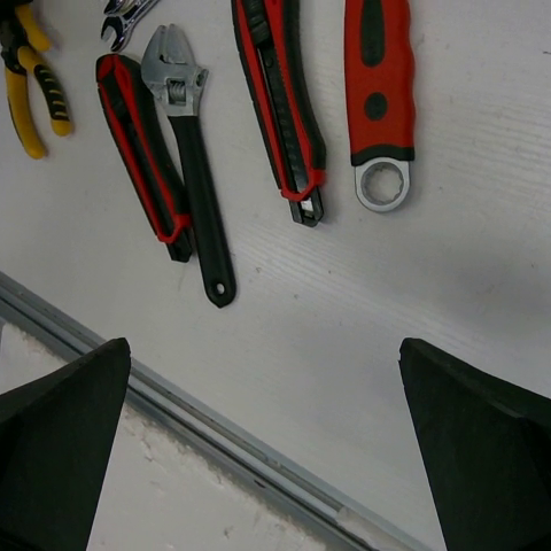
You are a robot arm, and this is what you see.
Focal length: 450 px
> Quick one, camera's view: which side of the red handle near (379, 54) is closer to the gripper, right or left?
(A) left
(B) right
A
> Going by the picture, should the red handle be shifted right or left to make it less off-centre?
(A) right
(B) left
B
